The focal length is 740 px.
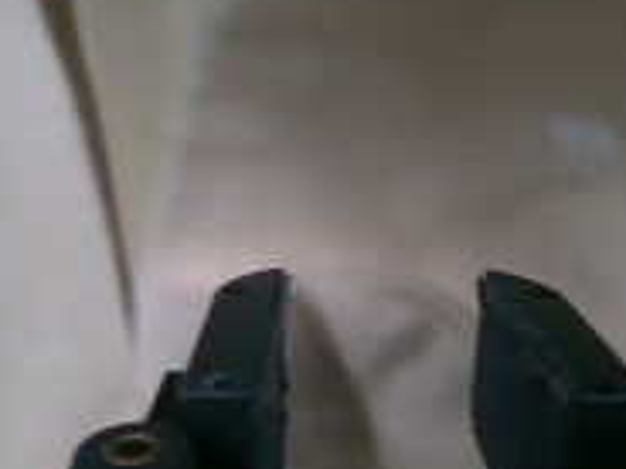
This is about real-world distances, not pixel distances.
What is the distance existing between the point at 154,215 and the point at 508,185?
5.8 cm

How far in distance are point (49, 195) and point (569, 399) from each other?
0.308 feet

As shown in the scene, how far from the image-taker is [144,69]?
140mm

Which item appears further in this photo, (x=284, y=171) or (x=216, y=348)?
(x=284, y=171)

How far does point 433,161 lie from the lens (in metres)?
0.115

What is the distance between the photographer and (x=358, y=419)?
0.112 m

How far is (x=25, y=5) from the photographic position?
14.5cm

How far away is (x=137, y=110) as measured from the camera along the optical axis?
0.445 ft

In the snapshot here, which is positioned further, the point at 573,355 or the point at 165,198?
the point at 165,198

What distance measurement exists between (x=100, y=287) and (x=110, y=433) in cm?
5.6

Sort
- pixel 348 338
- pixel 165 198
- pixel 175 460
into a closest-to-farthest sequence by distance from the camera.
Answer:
pixel 175 460 → pixel 348 338 → pixel 165 198

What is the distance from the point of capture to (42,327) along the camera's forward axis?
0.116 metres

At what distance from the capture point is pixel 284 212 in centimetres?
11.3

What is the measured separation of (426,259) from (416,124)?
0.024 metres

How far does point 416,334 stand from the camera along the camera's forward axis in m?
0.099

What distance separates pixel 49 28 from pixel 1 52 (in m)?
0.010

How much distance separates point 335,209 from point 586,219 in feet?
0.125

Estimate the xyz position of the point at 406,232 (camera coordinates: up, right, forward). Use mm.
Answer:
(0, 14, 109)

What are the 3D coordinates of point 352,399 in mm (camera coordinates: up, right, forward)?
(-25, 6, 110)

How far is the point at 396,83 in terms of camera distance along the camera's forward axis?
0.120 metres

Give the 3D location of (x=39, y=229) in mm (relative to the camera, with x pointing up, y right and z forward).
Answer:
(1, -46, 124)

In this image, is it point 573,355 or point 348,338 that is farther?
point 348,338

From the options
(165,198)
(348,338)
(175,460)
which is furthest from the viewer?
(165,198)
